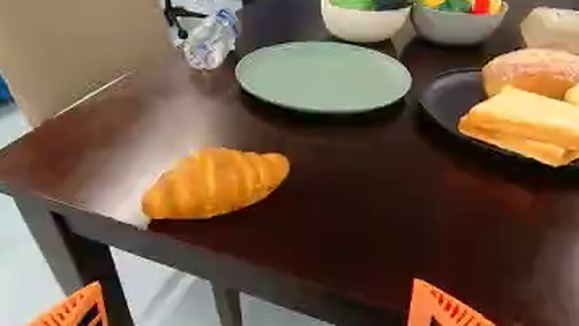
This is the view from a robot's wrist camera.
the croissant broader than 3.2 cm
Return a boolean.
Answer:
true
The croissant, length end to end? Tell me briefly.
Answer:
Along its longest axis, the croissant measures 11.9 cm.
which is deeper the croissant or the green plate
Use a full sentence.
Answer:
Between the croissant and the green plate, the more distant from the lens is the green plate.
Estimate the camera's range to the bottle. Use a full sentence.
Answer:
From the viewpoint of this photo, the bottle is 59.6 cm away.
